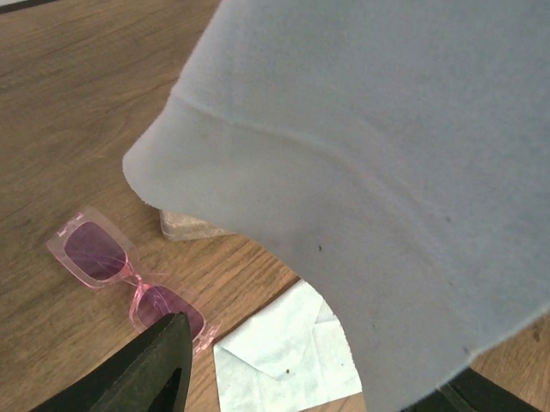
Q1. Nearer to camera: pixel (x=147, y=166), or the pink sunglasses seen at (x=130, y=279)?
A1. I'd say pixel (x=147, y=166).

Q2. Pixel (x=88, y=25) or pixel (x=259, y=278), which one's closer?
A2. Pixel (x=259, y=278), it seems.

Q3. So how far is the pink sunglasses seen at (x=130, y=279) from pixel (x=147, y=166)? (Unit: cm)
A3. 19.7 centimetres or so.

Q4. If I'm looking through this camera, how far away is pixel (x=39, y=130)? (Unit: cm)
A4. The camera is 31.3 centimetres from pixel (x=39, y=130).

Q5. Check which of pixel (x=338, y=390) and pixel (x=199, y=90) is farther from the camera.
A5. It's pixel (x=338, y=390).

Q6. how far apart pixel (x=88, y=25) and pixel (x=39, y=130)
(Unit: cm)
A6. 16.4 centimetres

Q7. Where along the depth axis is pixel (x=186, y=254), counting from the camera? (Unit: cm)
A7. 29.7 centimetres from the camera.

